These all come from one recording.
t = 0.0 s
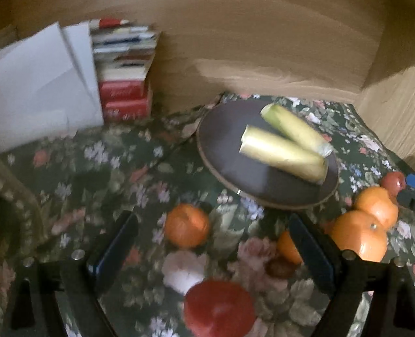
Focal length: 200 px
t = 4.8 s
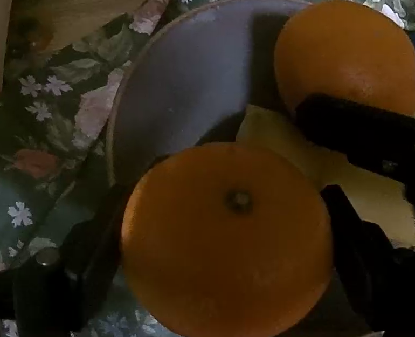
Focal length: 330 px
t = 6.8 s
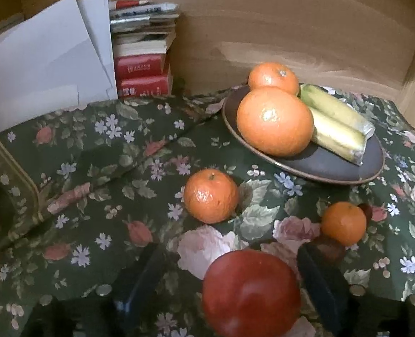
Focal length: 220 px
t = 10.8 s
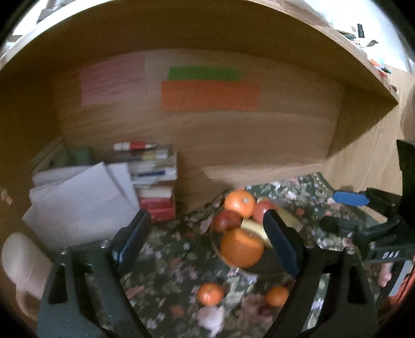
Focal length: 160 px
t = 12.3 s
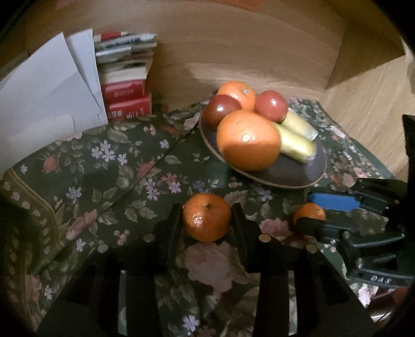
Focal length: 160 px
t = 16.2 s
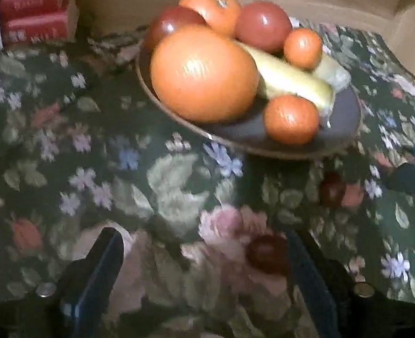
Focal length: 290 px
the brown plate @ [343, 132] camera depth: 20.1cm
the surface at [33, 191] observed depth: 14.2cm
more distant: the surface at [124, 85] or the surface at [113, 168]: The surface at [124, 85]
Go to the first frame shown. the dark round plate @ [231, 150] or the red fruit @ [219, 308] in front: The red fruit
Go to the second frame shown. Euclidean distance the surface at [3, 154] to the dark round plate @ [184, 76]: 9.7cm
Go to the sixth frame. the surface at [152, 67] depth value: 16.0cm
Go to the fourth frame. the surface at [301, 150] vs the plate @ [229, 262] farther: The surface at [301, 150]
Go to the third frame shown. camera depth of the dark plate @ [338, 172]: 18.0cm
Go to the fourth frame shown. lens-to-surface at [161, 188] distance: 26.3cm
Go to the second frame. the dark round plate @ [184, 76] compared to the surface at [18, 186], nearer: The surface at [18, 186]
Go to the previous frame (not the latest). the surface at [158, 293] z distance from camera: 8.4cm
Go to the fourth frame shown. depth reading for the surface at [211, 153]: 36.0cm
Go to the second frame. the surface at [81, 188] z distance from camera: 14.5cm
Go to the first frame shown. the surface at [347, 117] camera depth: 38.5cm
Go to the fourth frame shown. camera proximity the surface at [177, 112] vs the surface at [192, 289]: The surface at [192, 289]
